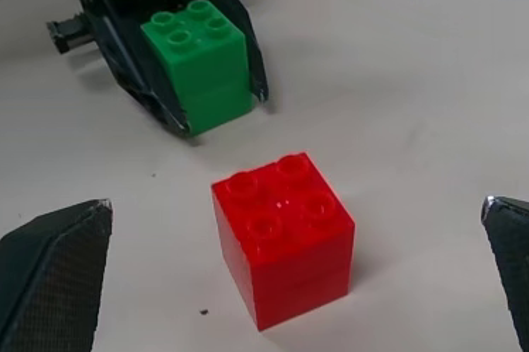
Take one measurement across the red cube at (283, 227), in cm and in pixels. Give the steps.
True size ≈ 4.5 cm
Opposite edges: (259, 169), (316, 308)
Size in pixels = √((316 - 259)² + (308 - 169)²) = 150 px
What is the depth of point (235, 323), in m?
0.168
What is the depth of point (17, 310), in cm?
6.4
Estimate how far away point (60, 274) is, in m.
0.076
